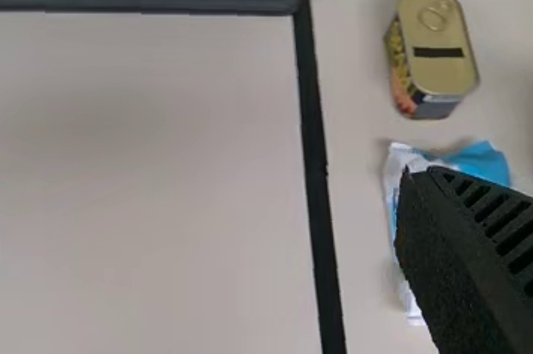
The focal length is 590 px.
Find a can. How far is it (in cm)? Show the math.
Location: (428, 44)
Endpoints: (389, 60), (470, 49)
Size in the image = √((470 − 389)² + (60 − 49)²) = 82 px
Real size ≈ 6.4 cm
Depth = focal length × real size / size in the image = 590 × 6.4 / 82 = 46.0 cm
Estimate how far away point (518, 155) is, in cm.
48.4
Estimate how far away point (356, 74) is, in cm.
50.7
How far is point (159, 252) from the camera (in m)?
0.432
